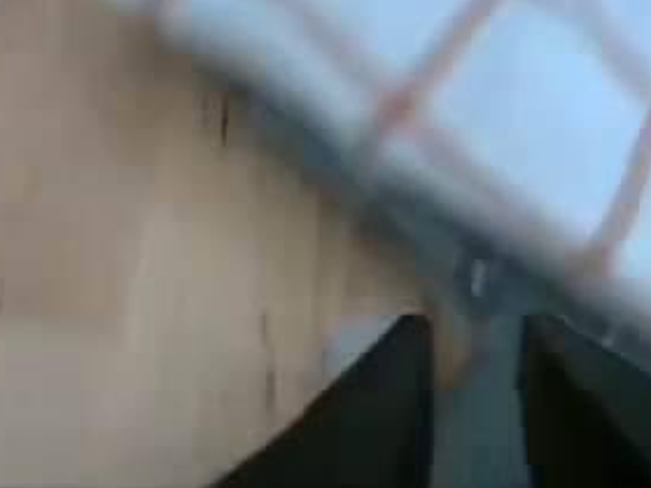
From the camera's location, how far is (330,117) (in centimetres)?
17.4

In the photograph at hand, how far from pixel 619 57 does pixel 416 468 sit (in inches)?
6.26

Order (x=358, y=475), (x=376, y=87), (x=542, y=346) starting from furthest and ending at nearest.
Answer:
(x=376, y=87) → (x=542, y=346) → (x=358, y=475)

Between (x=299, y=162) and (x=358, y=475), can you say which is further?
(x=299, y=162)

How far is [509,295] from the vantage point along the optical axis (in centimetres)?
19.2

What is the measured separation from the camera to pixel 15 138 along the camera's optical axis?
20.0cm

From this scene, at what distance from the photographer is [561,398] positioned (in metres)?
0.08

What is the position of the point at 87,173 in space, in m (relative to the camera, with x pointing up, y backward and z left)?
(0.018, -0.201, 0.061)

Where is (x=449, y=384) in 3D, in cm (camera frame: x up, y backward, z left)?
(-3.5, -19.1, -3.2)

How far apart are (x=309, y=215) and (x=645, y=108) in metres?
0.10

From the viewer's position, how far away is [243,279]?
0.20 m

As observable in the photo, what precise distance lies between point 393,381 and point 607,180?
122 millimetres

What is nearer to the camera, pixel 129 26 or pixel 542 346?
pixel 542 346

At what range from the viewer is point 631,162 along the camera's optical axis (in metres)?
0.18

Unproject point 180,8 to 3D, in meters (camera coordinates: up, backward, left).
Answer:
(0.053, -0.171, 0.032)

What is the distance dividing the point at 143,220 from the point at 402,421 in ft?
0.46

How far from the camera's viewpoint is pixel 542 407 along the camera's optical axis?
0.09m

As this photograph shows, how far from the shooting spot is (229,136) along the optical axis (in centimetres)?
21.4

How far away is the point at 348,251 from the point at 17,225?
0.275ft

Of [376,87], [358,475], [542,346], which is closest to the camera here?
[358,475]

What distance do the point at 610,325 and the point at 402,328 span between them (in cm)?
10.9

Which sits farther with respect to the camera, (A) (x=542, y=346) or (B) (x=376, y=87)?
(B) (x=376, y=87)

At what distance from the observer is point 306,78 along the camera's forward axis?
0.17 metres
